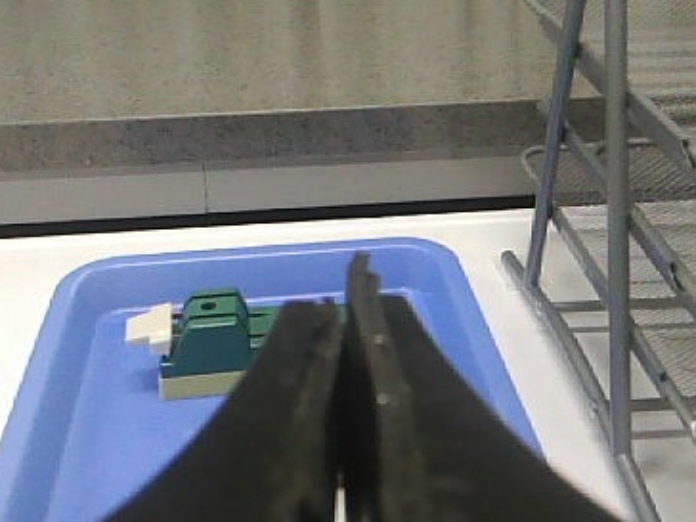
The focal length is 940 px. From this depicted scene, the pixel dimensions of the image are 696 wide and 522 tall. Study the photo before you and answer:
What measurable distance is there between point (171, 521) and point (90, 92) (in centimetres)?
74.3

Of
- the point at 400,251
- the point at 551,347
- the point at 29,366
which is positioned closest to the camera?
the point at 29,366

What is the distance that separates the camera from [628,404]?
492 mm

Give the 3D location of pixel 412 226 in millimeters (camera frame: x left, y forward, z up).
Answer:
(-51, 748, 27)

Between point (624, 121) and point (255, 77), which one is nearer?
point (624, 121)

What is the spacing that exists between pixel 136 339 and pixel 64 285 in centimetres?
10.3

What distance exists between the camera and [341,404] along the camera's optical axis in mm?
107

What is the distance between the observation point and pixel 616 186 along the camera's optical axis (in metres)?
0.457

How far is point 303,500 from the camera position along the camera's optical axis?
0.079m

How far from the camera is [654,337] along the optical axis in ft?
1.883

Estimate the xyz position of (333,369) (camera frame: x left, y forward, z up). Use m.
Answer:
(0.002, 0.103, -0.012)

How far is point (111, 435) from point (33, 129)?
0.283 metres

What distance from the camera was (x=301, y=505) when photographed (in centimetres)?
7.7

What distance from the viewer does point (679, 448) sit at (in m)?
0.520

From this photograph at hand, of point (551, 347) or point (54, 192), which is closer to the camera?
point (551, 347)

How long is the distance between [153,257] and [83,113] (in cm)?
15.2

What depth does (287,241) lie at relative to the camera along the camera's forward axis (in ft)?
2.401

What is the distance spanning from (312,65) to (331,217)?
0.479 feet

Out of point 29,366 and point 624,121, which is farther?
point 29,366

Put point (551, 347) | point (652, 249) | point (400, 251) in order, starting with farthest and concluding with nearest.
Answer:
point (400, 251) → point (551, 347) → point (652, 249)

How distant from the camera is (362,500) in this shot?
0.102m

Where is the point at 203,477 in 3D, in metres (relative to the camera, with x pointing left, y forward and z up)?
(0.012, 0.078, -0.017)

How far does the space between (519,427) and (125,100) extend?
0.428 meters
